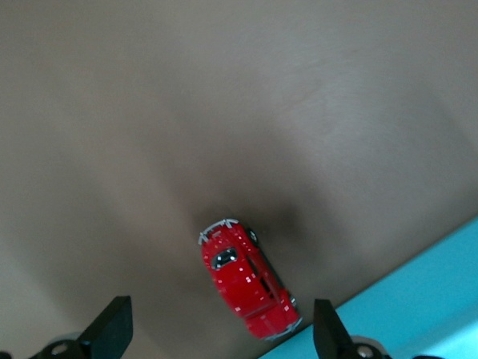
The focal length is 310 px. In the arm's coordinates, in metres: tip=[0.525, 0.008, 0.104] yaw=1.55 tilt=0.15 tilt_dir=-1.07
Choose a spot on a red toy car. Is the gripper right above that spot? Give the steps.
Red toy car: at (245, 278)
Going straight down, the gripper lands at: (243, 254)
Gap right in the image ≈ 0.002 m
Gap up in the image ≈ -0.016 m
Image right, in the arm's axes = (cos(yaw), sin(yaw)) = (cos(1.55), sin(1.55)) = (0.021, 1.000)
Image up, in the arm's axes = (-sin(yaw), cos(yaw)) = (-1.000, 0.021)
Move = gap right × image right + gap up × image up = 0.002 × (0.021, 1.000) + (-0.016) × (-1.000, 0.021) = (0.016, 0.002) m
Goal = tip + move = (0.525, 0.008) + (0.016, 0.002) = (0.541, 0.010) m
Length of the move = √(0.016² + 0.002²) = 0.016 m
Lined up (within 0.02 m)? 0.016 < 0.02, so yes
